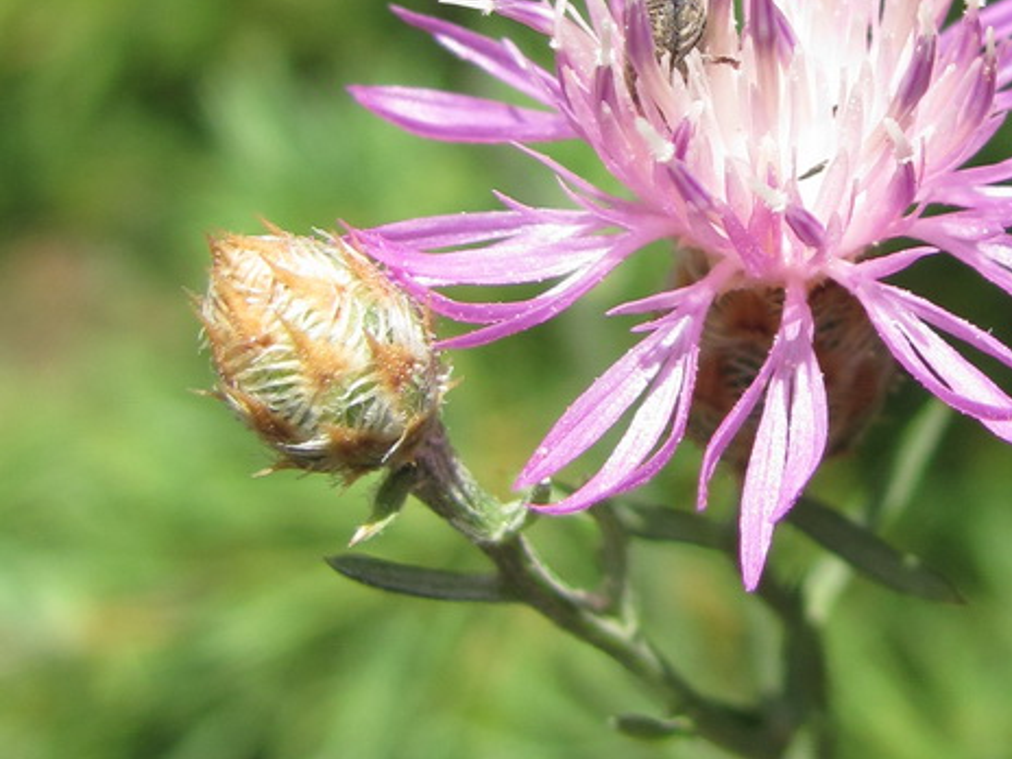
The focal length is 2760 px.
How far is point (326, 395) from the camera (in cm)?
10.3
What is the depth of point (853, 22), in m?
0.12
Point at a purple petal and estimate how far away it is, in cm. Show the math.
Pixel: (784, 435)
Edges: (749, 589), (805, 295)
Span in pixels = √((805 − 749)² + (589 − 295)²) = 299 px
Actual span ≈ 1.2 cm
Depth = focal length × actual span / span in pixels = 2760 × 1.2 / 299 = 11.1 cm
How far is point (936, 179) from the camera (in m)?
0.11
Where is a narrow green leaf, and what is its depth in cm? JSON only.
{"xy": [417, 579], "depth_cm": 10.7}
